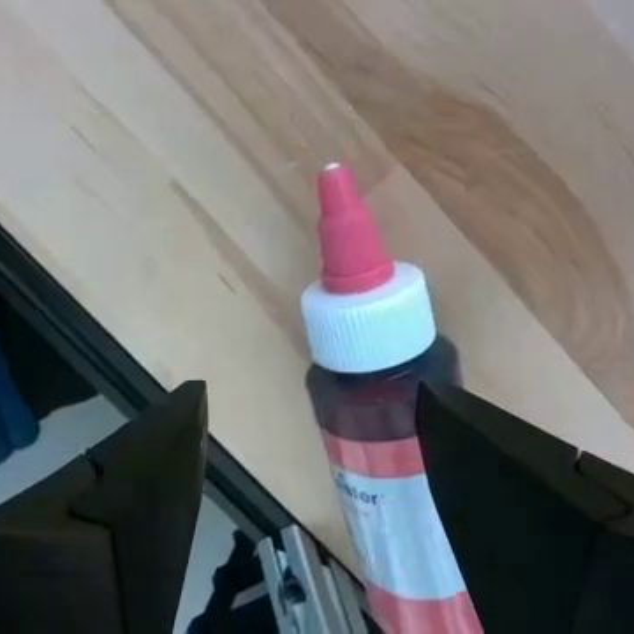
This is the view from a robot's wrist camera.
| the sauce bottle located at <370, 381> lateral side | right |
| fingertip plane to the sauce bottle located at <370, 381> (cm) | 1.1 |
